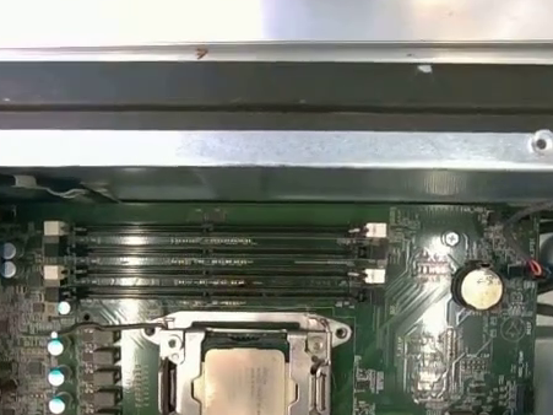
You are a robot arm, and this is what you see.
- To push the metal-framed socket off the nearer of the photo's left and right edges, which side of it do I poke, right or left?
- right
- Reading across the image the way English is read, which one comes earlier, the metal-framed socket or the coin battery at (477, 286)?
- the metal-framed socket
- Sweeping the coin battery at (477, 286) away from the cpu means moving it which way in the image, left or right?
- right
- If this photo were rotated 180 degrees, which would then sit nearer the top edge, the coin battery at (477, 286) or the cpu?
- the cpu
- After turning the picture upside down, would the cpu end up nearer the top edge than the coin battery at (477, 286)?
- yes
